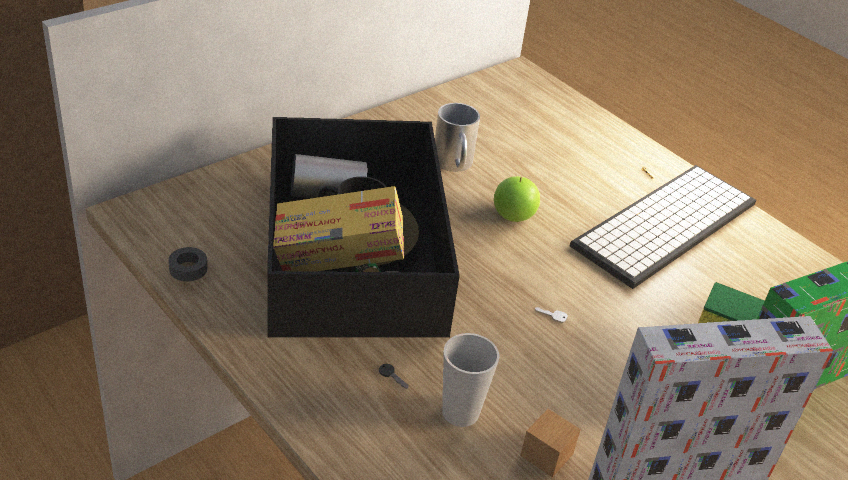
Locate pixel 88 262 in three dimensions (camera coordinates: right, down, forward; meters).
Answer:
(-0.560, 0.038, 1.695)

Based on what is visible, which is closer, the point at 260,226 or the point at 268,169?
the point at 260,226

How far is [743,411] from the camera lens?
1.125m

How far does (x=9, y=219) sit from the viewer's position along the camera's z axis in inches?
83.95

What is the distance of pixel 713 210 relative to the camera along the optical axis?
5.708 ft

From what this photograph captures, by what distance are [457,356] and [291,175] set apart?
0.537 metres

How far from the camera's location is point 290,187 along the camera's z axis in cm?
169.5

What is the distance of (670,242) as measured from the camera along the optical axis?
1.658m

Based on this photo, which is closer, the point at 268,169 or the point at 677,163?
the point at 268,169

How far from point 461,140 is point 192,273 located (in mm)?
509

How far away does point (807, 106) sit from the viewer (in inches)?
138.87

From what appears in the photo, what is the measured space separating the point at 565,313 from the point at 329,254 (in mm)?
370

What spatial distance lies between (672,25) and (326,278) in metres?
2.895

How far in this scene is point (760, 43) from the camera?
3860 millimetres

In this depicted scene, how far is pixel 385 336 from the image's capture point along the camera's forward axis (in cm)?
145.0

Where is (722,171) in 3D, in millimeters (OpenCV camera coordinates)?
(930, -213, 3164)
